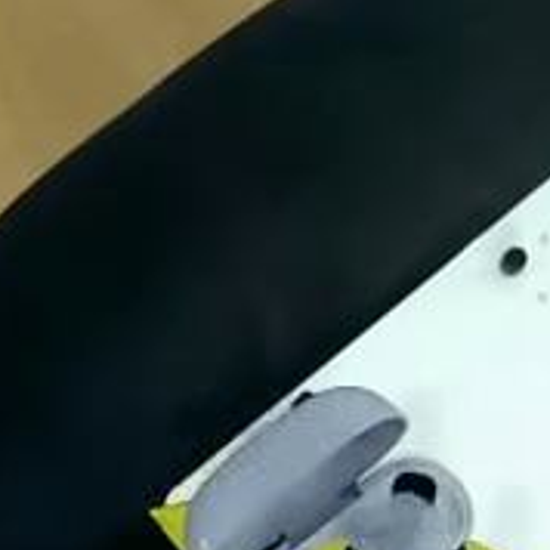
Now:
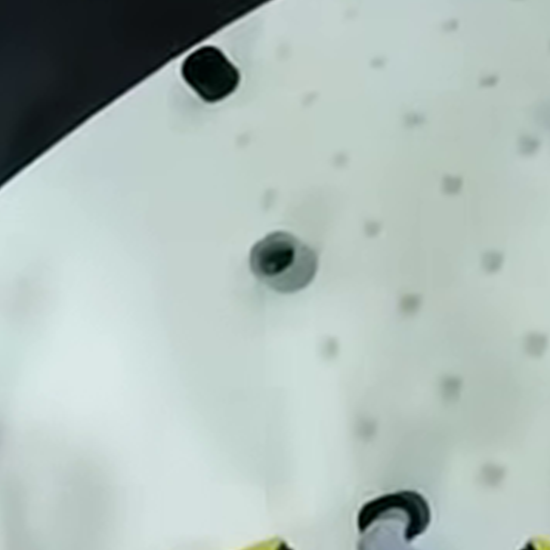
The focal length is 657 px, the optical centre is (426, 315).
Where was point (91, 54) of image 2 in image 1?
[366, 238]
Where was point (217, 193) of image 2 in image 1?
[538, 332]
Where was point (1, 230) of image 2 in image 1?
[359, 380]
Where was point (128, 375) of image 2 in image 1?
[516, 445]
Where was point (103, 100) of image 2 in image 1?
[401, 275]
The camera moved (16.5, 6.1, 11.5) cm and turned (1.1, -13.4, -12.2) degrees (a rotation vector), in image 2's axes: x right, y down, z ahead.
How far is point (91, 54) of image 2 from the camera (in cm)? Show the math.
In image 1: (366, 238)
Lens distortion: too large to triangulate
Depth by eye ≈ 19.0 cm
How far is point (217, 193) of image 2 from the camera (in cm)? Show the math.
In image 1: (538, 332)
Lens distortion: too large to triangulate
Depth by eye ≈ 15.8 cm
